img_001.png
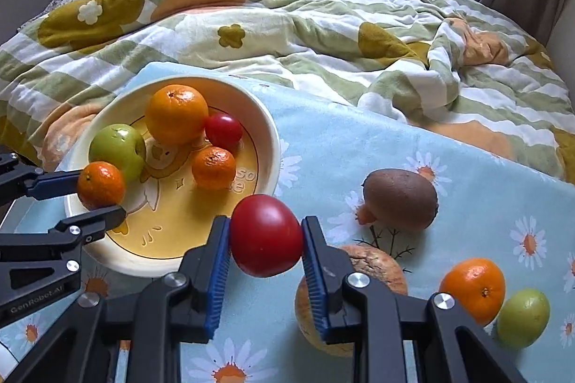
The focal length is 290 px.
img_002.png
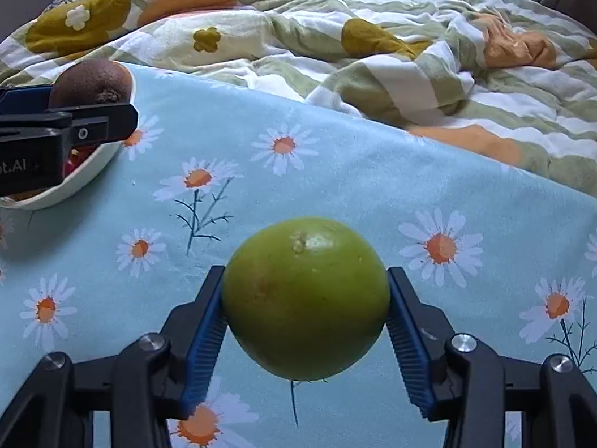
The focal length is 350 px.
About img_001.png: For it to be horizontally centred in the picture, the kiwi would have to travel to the left.
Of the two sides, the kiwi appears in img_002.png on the left.
